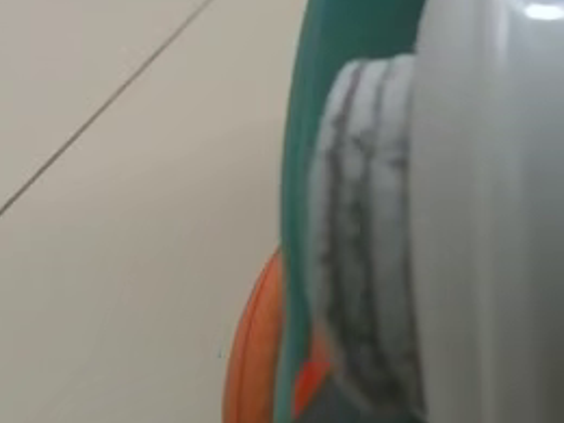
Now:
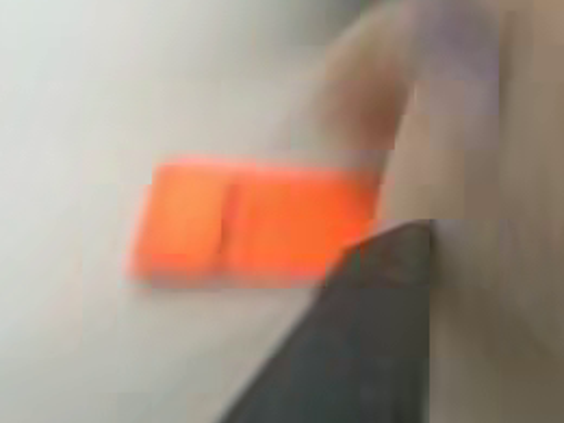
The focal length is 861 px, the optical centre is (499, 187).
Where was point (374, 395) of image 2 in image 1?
on the gripper
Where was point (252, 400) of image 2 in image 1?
on the gripper
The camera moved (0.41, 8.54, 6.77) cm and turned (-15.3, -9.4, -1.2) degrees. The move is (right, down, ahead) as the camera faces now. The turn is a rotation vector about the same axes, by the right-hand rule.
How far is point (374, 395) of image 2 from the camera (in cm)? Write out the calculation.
Match in image 1: it moves with the camera, so can't triangulate
Depth by eye ≈ 6.8 cm
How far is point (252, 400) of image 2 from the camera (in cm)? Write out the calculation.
Match in image 1: it moves with the camera, so can't triangulate
Depth by eye ≈ 6.9 cm
